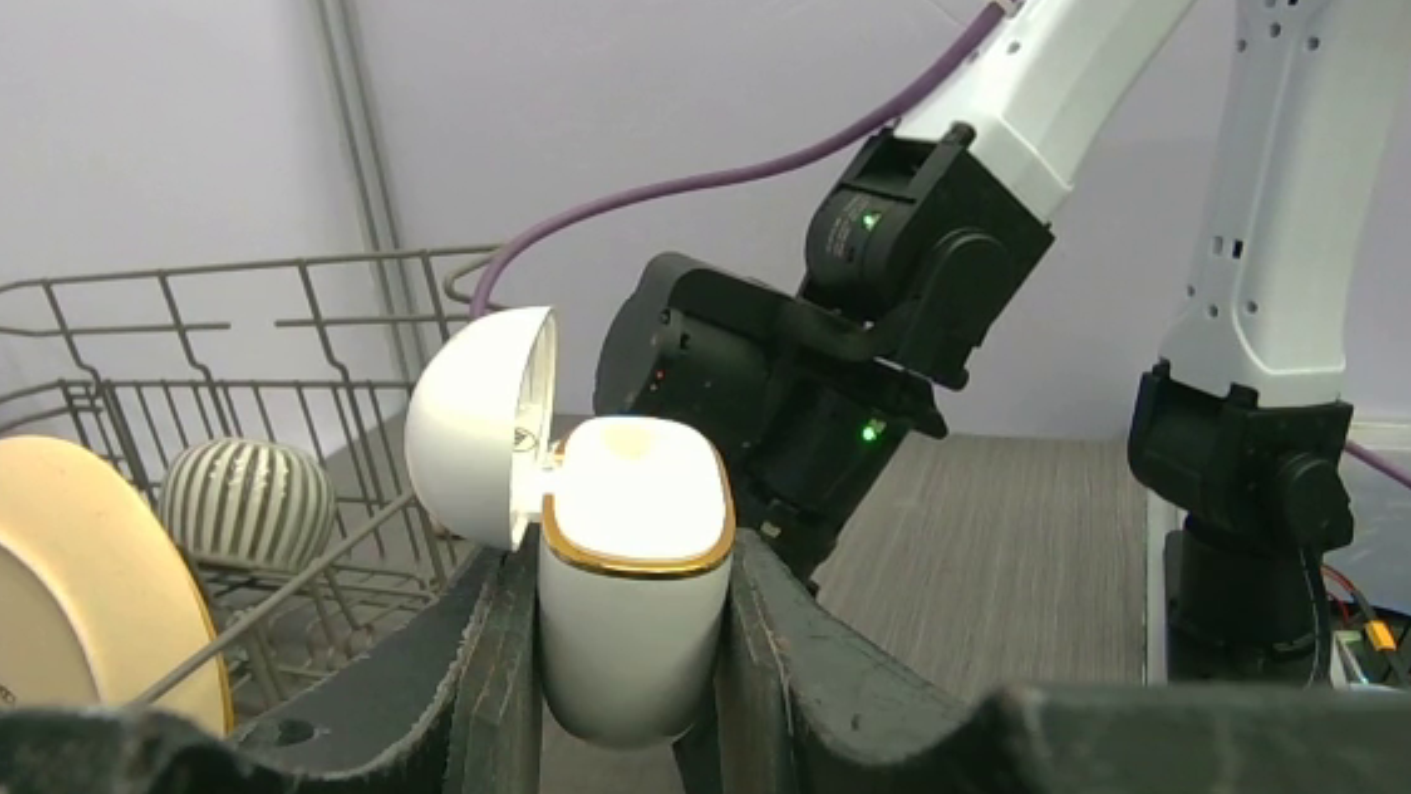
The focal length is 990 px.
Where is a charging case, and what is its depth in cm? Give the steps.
Pixel: (631, 506)
Endpoints: (474, 325), (703, 691)
Size in the image = √((703 - 474)² + (691 - 325)²) = 432 px
True size ≈ 5.5 cm
Depth = focal length × true size / size in the image = 990 × 5.5 / 432 = 12.6 cm
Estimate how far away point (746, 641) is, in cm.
9.8
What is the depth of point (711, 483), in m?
0.123
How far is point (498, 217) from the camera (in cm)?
95.8
